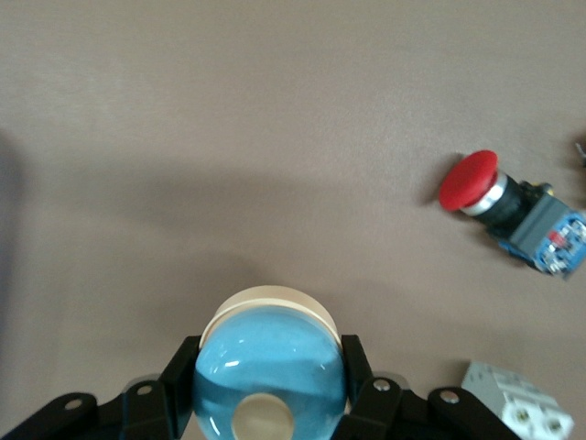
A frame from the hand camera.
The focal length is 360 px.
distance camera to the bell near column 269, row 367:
12.0 centimetres
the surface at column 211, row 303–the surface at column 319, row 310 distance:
10.7 centimetres
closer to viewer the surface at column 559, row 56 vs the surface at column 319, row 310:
The surface at column 319, row 310
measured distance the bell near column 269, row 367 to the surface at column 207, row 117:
15.2 centimetres
